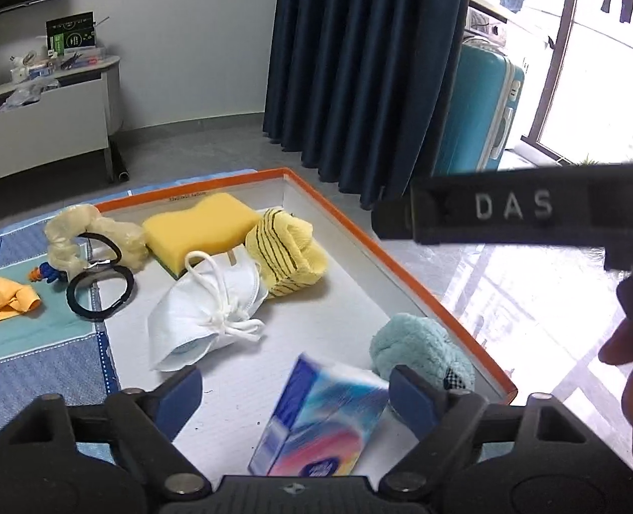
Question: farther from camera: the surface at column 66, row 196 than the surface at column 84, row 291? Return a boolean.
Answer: True

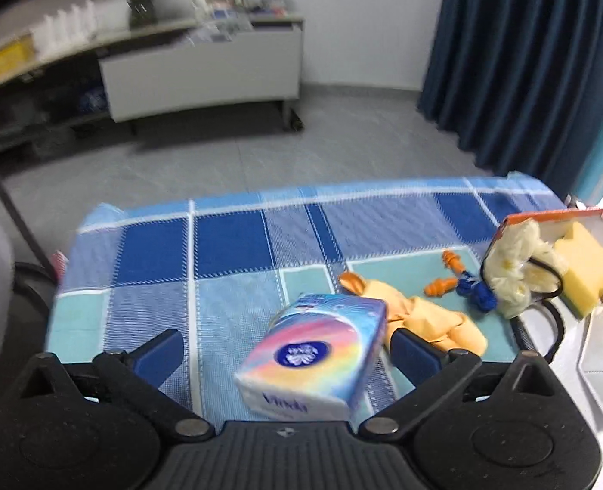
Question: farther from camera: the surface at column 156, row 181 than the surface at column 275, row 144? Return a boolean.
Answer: False

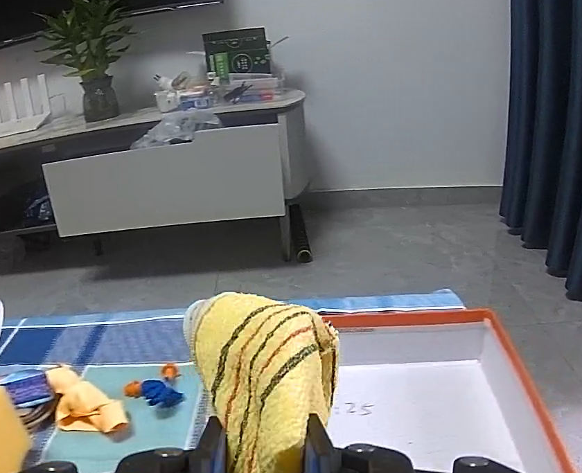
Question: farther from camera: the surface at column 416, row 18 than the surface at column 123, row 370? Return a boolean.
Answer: True

